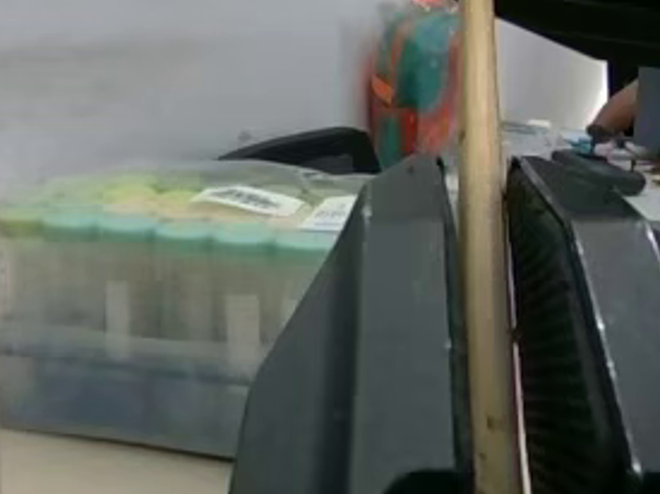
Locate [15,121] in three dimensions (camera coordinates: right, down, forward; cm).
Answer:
(-27.1, -11.0, 83.0)

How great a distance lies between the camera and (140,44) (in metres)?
0.956

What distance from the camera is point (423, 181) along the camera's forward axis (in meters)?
0.085

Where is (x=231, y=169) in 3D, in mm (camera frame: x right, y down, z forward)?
(-68, -55, 656)

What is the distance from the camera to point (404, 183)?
0.280 feet

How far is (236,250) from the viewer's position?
527 millimetres

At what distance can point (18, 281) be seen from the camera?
1.914ft

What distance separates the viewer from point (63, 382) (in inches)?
22.52

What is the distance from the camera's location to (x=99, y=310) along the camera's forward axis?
1.842ft

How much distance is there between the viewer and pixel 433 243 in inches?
2.96

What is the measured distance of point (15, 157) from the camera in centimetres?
83.5

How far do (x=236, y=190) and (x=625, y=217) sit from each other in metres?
0.541

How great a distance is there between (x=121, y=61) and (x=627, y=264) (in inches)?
35.92

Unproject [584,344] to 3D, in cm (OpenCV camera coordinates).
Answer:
(1.7, 0.7, 6.6)

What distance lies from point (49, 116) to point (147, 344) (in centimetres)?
38.7

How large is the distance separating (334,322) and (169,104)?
96.6 centimetres
